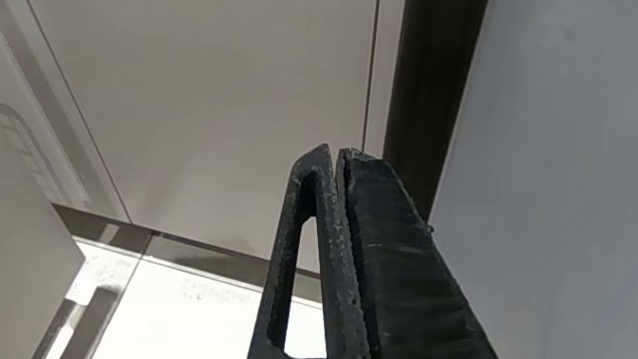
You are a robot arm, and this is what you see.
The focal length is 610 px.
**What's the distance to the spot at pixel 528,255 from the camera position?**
About 47.0 centimetres

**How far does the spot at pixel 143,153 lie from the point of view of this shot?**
About 67.4 centimetres

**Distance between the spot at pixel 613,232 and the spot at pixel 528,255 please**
About 6.6 centimetres

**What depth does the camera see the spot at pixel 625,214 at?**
About 40.7 centimetres

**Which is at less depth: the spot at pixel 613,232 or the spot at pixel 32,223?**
The spot at pixel 613,232

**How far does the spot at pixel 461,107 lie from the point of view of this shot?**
About 37.7 centimetres

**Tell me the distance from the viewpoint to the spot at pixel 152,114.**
About 61.3 centimetres

